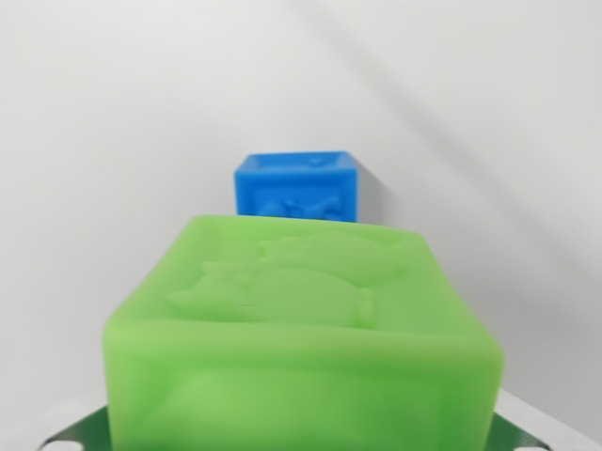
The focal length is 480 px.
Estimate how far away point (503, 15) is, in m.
0.238
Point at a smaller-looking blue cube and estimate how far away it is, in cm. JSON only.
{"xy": [308, 185], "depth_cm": 20.7}
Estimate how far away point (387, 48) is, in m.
0.242
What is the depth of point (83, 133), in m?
0.251
